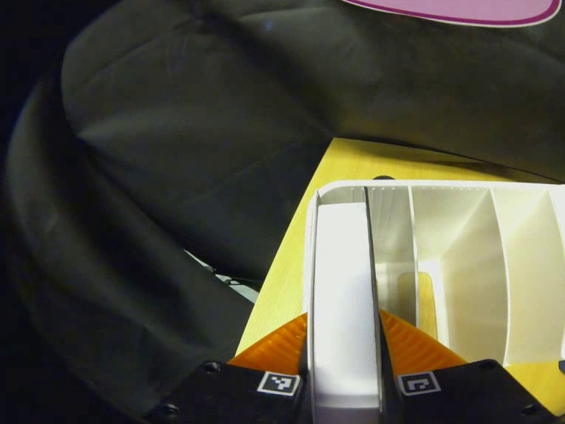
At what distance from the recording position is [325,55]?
209 millimetres

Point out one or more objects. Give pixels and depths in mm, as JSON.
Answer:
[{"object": "book", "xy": [343, 312], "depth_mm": 103}]

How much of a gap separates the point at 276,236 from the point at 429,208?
0.41m

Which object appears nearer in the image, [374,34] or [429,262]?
[374,34]

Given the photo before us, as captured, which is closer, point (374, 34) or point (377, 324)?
point (377, 324)

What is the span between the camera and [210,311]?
52.2 cm

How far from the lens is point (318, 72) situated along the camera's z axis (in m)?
0.24

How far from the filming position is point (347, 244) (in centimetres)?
12.9

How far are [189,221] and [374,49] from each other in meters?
0.45

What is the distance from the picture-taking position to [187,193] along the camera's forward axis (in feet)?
1.34

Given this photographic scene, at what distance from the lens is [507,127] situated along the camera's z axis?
18.9cm

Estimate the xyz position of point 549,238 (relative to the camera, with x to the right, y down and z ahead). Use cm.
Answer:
(25.7, 3.2, 11.7)

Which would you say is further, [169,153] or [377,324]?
[169,153]

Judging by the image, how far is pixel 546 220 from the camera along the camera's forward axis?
0.12 m

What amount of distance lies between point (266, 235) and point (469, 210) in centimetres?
43.3

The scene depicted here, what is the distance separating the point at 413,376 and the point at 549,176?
19.42 inches

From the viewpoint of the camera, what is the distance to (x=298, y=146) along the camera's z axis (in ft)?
1.32

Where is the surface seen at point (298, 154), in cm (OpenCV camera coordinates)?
(2.4, -11.8, 41.4)
